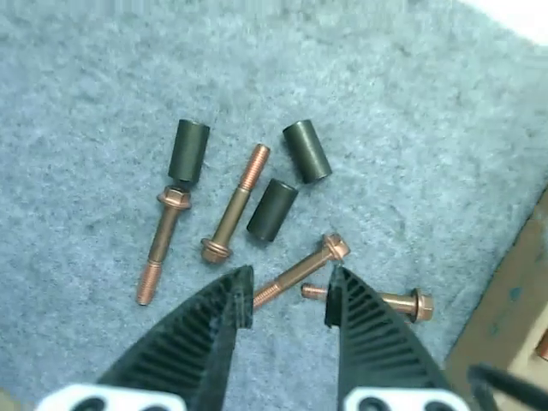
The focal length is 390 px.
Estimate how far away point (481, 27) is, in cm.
22.5
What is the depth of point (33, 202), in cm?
23.8
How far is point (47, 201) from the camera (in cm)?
23.8
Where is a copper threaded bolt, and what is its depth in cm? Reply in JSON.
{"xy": [175, 200], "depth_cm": 22.0}
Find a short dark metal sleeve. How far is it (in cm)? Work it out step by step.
Pixel: (306, 153)
Edges: (294, 123), (318, 179)
Size in the image = √((318 - 294)² + (179 - 123)²) = 61 px
Actual size ≈ 3.4 cm
Distance from the camera = focal length · actual size / size in the image = 390 · 3.4 / 61 = 21.7 cm
